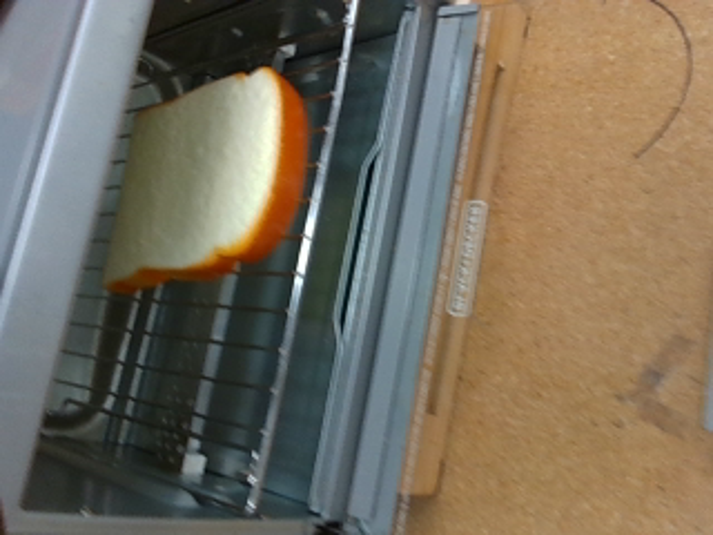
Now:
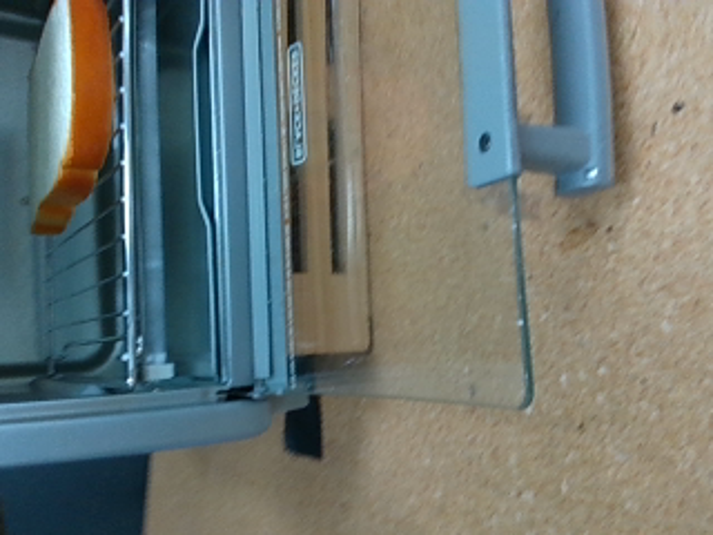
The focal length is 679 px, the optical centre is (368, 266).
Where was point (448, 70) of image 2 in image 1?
[602, 265]
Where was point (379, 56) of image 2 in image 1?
[513, 216]
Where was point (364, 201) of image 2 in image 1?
[462, 344]
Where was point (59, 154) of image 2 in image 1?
[215, 238]
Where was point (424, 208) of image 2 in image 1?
[542, 380]
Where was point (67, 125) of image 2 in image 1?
[249, 221]
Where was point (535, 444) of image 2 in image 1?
out of view
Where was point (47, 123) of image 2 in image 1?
[190, 191]
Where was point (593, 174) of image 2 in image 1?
out of view
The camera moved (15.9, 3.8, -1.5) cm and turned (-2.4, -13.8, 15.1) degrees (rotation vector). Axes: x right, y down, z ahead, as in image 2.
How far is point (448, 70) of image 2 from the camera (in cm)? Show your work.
Same point in image 1: (602, 265)
Lens distortion: small
Without the rotation = (602, 265) rotated by (2.4, 13.8, -15.1) degrees = (791, 143)
Disparity in x = 791 - 448 = 343 px
Pixels from centre = 791 - 368 = 423 px
Depth = (focal length * move right - pixels from centre * move ahead) / disparity = (679 * 15.9 - 423 * (-1.5)) / 343 = (10796.1 - (-634.5)) / 343 = 11430.6 / 343 = 33.3 cm
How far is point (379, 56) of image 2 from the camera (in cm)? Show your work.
Same point in image 1: (513, 216)
Lens distortion: small
Without the rotation = (513, 216) rotated by (2.4, 13.8, -15.1) degrees = (672, 120)
Disparity in x = 672 - 379 = 293 px
Pixels from centre = 672 - 368 = 304 px
Depth = (focal length * move right - pixels from centre * move ahead) / disparity = (679 * 15.9 - 304 * (-1.5)) / 293 = (10796.1 - (-456)) / 293 = 11252.1 / 293 = 38.4 cm
